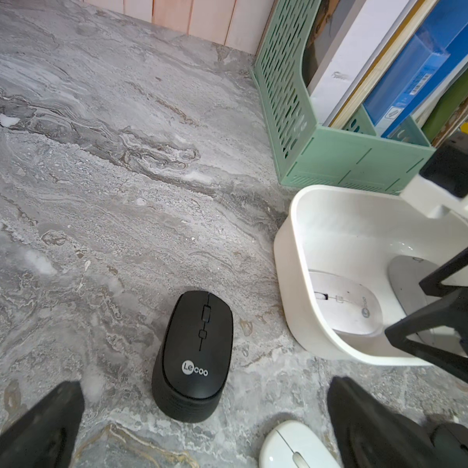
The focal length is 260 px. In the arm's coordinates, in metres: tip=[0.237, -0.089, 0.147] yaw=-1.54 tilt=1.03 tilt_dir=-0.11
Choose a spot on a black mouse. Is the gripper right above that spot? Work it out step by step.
Black mouse: pixel (192, 363)
Spot straight below the gripper: (169, 397)
Gap right in the picture: about 0.015 m
Gap up in the picture: about 0.022 m
Picture right, in the arm's axes = (cos(yaw), sin(yaw)) = (cos(-1.54), sin(-1.54)) = (0.031, -1.000)
Picture up, in the arm's axes = (-sin(yaw), cos(yaw)) = (1.000, 0.031)
Move = gap right * picture right + gap up * picture up = 0.015 * (0.031, -1.000) + 0.022 * (1.000, 0.031) = (0.022, -0.014) m
Target = tip + move = (0.237, -0.089) + (0.022, -0.014) = (0.259, -0.103) m
Length of the move = sqrt(0.022^2 + (-0.014)^2) = 0.026 m
Lined up (within 0.02 m)? 0.026 >= 0.02, so no
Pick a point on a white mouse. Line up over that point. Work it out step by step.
White mouse: pixel (293, 447)
Spot straight below the gripper: (169, 397)
Gap right in the picture: about 0.097 m
Gap up in the picture: about -0.030 m
Picture right, in the arm's axes = (cos(yaw), sin(yaw)) = (cos(-1.54), sin(-1.54)) = (0.031, -1.000)
Picture up, in the arm's axes = (-sin(yaw), cos(yaw)) = (1.000, 0.031)
Move = gap right * picture right + gap up * picture up = 0.097 * (0.031, -1.000) + (-0.030) * (1.000, 0.031) = (-0.027, -0.098) m
Target = tip + move = (0.237, -0.089) + (-0.027, -0.098) = (0.210, -0.187) m
Length of the move = sqrt((-0.027)^2 + (-0.098)^2) = 0.102 m
Already lined up (within 0.02 m)? 0.102 >= 0.02, so no
